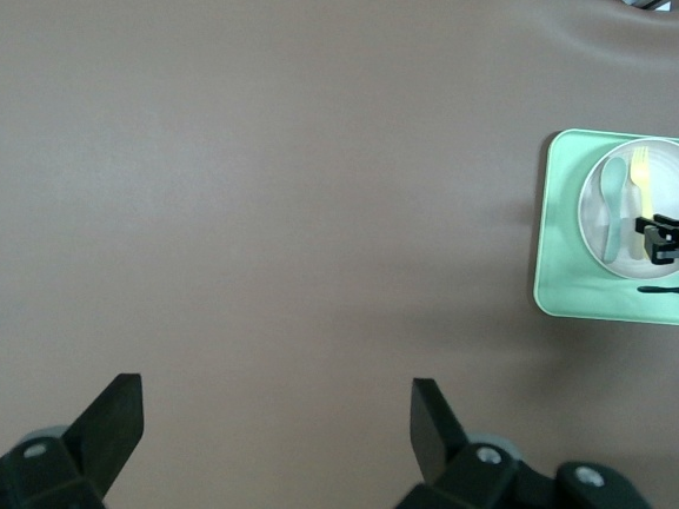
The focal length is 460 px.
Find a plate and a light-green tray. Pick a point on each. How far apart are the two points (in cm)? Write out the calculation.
Plate: at (630, 264), depth: about 63.6 cm
Light-green tray: at (573, 285), depth: about 65.0 cm
Difference across the image: about 7.9 cm
Depth difference = 65.0 - 63.6 = 1.4 cm
Distance = sqrt(difference across the image^2 + depth difference^2) = sqrt(7.9^2 + 1.4^2) = 8.0 cm
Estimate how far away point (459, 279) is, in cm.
65.0
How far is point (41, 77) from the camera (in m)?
0.619
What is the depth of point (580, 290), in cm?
65.0
